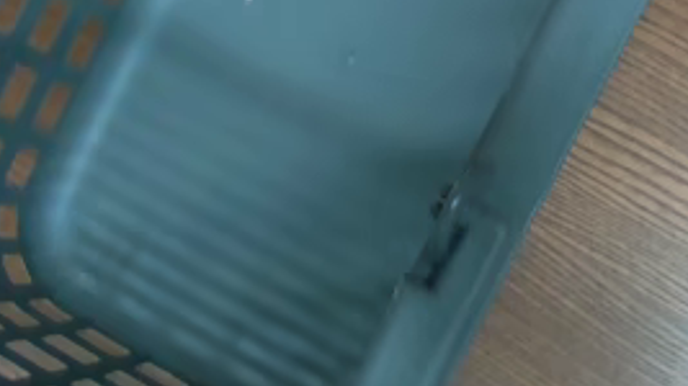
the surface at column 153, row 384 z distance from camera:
43 cm.
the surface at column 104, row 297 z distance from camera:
49 cm.
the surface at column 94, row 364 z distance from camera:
43 cm.
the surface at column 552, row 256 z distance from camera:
42 cm.
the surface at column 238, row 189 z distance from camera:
48 cm.
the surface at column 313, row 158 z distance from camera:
47 cm.
